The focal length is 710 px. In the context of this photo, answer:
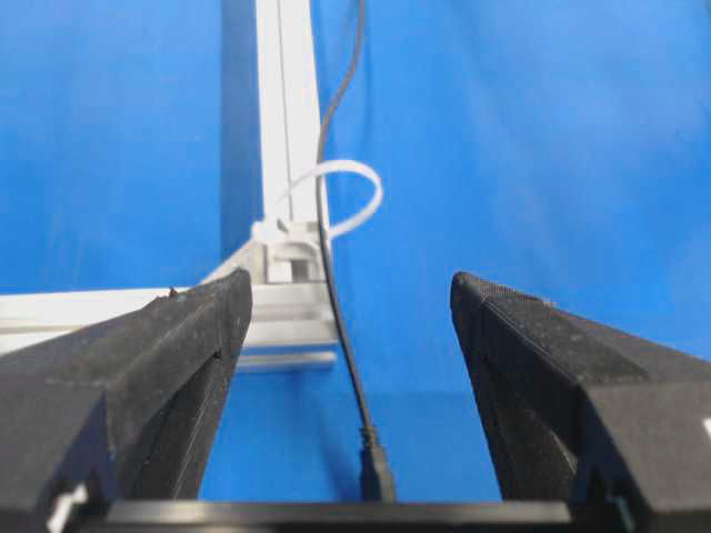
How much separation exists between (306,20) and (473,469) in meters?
0.259

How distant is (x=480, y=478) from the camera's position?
30.0 cm

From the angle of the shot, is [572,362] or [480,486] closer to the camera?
[572,362]

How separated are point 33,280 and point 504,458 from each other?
26.9cm

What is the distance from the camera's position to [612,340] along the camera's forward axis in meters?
0.099

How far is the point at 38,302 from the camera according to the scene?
30.5 cm

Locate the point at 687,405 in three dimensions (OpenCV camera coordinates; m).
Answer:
(0.038, 0.016, 0.078)

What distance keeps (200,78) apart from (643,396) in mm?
368

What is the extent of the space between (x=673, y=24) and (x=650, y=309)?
229 mm

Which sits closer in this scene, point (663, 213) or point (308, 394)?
point (308, 394)

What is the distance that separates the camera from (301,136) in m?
0.358

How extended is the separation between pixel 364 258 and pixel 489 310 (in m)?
0.229

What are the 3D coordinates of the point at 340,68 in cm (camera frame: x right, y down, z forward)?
(-0.2, -11.6, 42.2)

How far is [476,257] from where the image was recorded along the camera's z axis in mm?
359

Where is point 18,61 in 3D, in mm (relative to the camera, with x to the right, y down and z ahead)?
(-185, -114, 401)

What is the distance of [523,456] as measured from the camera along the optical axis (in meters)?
0.123

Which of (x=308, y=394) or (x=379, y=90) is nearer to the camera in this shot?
(x=308, y=394)

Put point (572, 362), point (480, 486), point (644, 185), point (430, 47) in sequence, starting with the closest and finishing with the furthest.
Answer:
1. point (572, 362)
2. point (480, 486)
3. point (644, 185)
4. point (430, 47)

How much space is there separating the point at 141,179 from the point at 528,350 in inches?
11.83

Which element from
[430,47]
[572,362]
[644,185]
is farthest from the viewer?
[430,47]

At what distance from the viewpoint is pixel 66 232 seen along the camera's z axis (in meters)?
0.346

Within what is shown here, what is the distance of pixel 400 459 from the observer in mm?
301

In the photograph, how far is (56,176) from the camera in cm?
36.3
